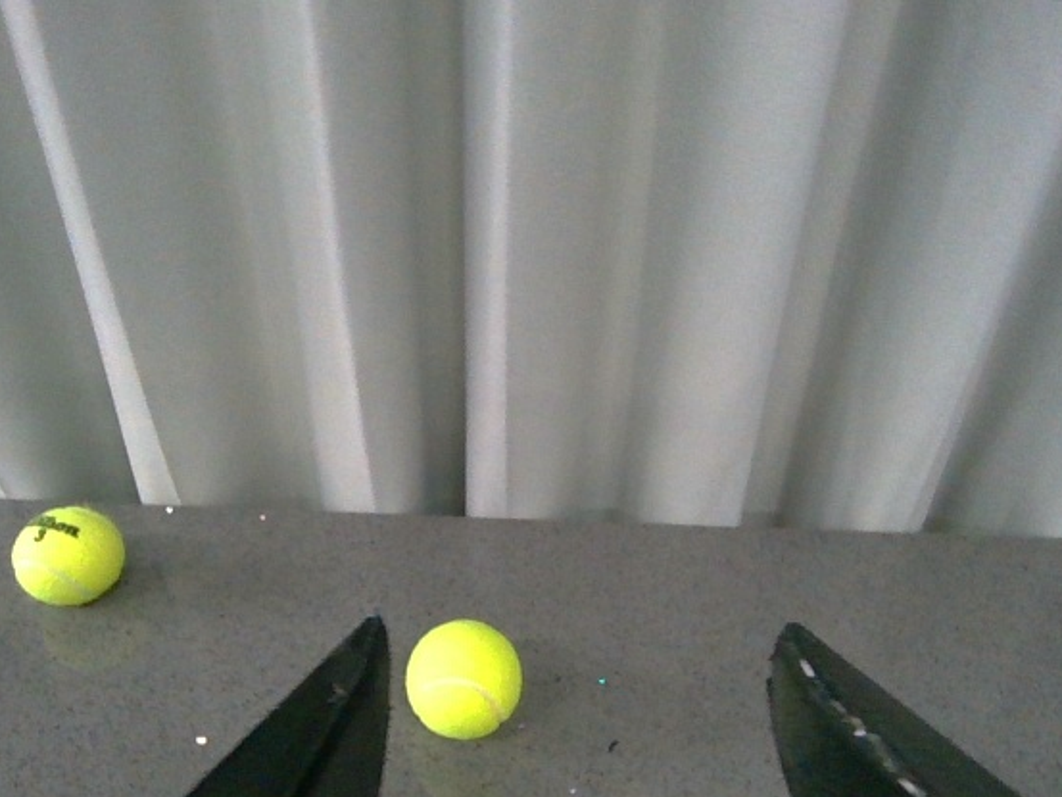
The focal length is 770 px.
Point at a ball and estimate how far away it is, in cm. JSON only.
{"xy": [463, 671], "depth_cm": 42.1}
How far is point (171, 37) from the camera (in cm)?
47.0
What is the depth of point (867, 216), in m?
0.539
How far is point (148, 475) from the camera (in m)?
0.636
